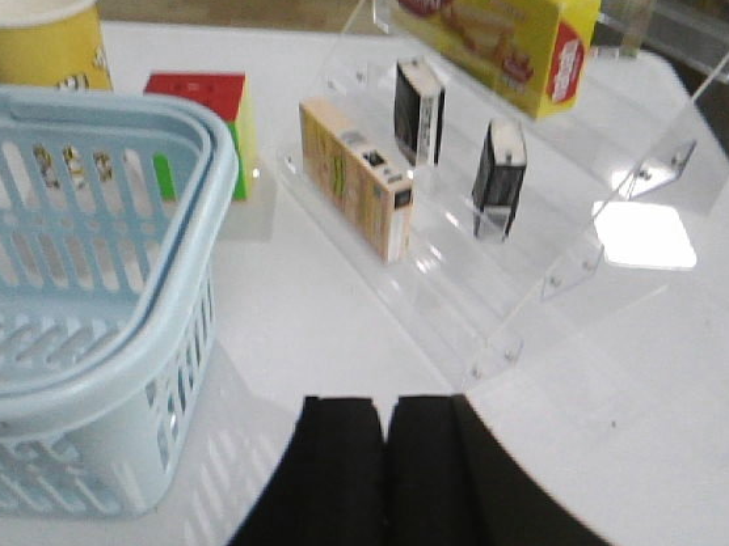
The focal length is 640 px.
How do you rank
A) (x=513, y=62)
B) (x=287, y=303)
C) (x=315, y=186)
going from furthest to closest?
(x=315, y=186) → (x=287, y=303) → (x=513, y=62)

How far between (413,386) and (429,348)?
38 millimetres

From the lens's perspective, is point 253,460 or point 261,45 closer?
point 253,460

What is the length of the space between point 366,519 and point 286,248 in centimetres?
49.9

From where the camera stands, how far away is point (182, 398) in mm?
414

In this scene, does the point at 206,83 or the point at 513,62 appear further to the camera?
the point at 206,83

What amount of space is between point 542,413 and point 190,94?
40.1 centimetres

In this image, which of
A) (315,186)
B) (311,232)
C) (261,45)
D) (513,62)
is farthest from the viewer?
(261,45)

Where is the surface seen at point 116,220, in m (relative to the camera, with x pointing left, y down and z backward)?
(0.169, -0.036, -0.445)

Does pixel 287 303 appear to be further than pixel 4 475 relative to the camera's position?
Yes

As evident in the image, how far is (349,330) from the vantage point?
0.511 metres

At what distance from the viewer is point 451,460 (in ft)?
0.320

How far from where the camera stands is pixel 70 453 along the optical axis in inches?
12.69

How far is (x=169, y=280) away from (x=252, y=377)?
0.202m

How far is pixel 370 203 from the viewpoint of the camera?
53.5 cm

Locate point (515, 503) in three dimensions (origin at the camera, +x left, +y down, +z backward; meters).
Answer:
(-0.019, 0.030, -0.083)

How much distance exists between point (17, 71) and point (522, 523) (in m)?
0.561

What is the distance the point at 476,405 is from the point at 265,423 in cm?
15.1

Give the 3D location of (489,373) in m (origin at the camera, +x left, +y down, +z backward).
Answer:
(-0.094, 0.076, -0.486)

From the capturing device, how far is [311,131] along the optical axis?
1.923 ft

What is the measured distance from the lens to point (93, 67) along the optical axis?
554 millimetres

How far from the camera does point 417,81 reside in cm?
49.6

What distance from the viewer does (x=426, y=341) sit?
1.660 ft
